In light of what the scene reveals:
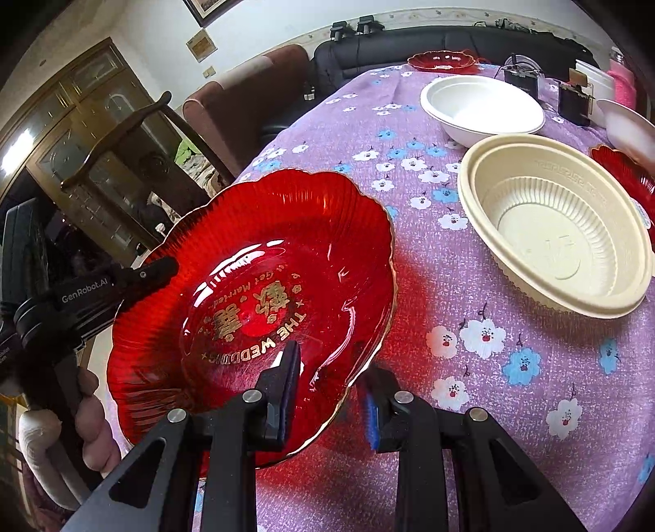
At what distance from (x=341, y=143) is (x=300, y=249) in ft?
0.571

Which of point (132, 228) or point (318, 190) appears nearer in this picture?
point (318, 190)

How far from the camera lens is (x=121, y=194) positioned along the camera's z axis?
204.8 centimetres

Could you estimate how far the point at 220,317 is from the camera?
7.07 inches

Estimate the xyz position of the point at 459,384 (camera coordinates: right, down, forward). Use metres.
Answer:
(0.069, 0.052, 0.107)

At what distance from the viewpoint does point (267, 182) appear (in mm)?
183

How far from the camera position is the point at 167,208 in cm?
195.4

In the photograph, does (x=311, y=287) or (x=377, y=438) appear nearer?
(x=377, y=438)

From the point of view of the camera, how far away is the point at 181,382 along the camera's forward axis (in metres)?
0.153

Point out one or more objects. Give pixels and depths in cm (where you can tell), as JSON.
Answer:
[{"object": "small red plate", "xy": [442, 60]}, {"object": "pink bottle", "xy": [622, 78]}, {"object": "cream ribbed bowl", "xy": [557, 225]}, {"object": "white bowl", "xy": [483, 109], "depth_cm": 19.1}]

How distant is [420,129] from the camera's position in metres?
0.241

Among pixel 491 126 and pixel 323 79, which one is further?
pixel 323 79

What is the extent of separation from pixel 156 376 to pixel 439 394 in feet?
0.599

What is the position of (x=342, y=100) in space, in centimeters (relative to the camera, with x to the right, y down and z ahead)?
(3.4, -33.3, 37.0)

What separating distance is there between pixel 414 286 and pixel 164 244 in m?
0.201

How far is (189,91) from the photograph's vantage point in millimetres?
1832

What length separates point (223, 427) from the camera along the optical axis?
0.202ft

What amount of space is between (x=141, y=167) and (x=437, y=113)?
28.57 inches
